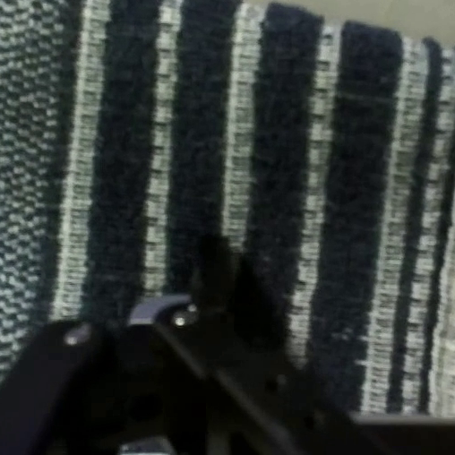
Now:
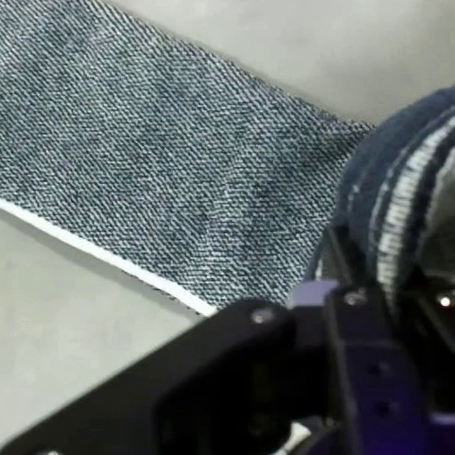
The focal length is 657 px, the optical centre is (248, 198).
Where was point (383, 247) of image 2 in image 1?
moved
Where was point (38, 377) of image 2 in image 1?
out of view
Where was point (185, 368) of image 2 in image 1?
on the gripper
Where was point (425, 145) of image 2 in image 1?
moved
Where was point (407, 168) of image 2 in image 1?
moved
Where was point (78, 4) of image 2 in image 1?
out of view
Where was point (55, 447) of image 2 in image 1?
on the gripper
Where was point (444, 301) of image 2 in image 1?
on the gripper
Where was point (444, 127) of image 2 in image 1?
moved
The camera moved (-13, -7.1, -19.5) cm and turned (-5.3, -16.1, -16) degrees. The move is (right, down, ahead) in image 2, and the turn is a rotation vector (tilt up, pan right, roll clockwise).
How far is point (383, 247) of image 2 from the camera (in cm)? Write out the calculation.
Same point in image 1: it moved, so can't triangulate
Depth ≈ 14.2 cm
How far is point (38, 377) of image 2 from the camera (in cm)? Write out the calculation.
Same point in image 1: out of view, so can't triangulate
Depth ≈ 43.9 cm
